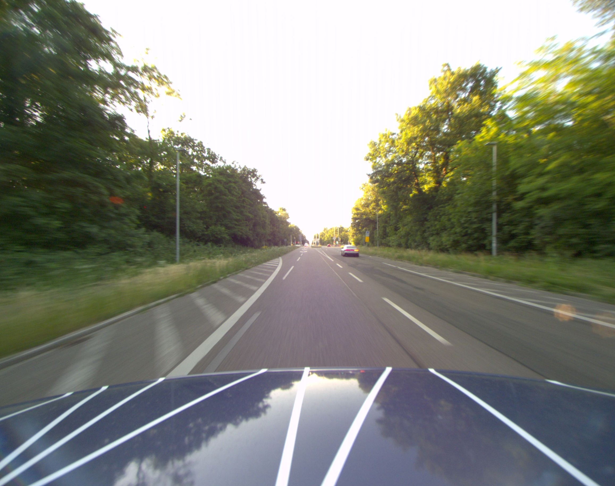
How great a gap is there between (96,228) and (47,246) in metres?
1.98

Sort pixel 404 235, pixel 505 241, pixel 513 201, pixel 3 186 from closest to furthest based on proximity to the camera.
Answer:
pixel 3 186 < pixel 513 201 < pixel 505 241 < pixel 404 235

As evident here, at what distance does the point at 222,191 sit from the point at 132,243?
1632 centimetres

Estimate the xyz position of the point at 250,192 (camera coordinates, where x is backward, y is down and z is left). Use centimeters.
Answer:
(-4092, -855, 972)

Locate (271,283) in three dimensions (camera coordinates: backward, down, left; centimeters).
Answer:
(-1066, 179, 160)

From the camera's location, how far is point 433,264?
661 inches

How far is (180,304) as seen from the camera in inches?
290

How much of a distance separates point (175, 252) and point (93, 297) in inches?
570

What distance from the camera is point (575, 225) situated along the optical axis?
12.8 metres

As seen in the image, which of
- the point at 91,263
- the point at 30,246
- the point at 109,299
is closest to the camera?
the point at 109,299

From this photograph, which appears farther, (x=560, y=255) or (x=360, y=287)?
(x=560, y=255)

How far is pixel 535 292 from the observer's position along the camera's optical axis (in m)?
8.73

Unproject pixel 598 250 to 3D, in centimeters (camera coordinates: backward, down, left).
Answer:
(-1167, 38, -1406)

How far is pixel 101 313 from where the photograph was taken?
17.7 feet

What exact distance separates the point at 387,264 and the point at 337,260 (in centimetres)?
491

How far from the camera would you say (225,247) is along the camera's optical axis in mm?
30271

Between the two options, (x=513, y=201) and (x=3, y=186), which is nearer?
(x=3, y=186)

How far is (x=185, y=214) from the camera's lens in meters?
23.6

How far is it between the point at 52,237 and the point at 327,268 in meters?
13.8

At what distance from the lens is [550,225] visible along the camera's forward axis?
13.9m

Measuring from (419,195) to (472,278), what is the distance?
21.7 metres

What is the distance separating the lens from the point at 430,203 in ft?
112
